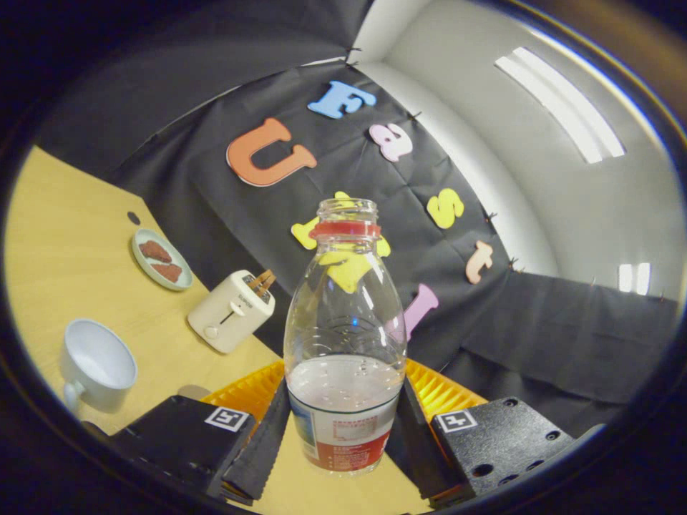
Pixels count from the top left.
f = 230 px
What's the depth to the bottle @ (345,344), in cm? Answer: 9.2 cm.
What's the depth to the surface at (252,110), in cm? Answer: 75.7 cm.
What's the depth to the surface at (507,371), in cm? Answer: 77.4 cm.
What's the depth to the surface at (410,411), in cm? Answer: 8.2 cm.
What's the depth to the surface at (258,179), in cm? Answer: 78.6 cm.
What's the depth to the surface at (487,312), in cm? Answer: 117.2 cm.
